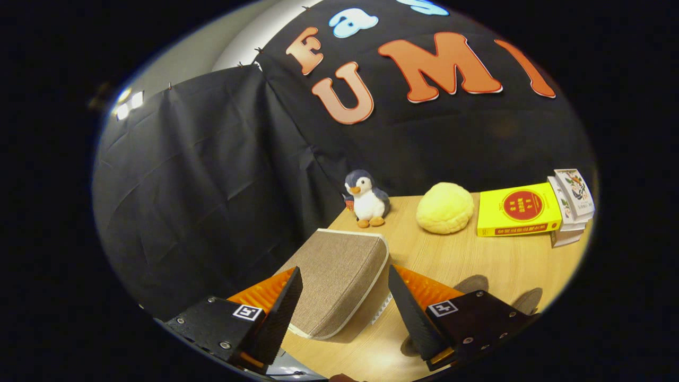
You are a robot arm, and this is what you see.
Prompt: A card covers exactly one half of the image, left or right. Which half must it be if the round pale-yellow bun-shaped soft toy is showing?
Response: left

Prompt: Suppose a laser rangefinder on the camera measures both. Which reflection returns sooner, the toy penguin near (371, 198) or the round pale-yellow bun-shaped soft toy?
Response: the round pale-yellow bun-shaped soft toy

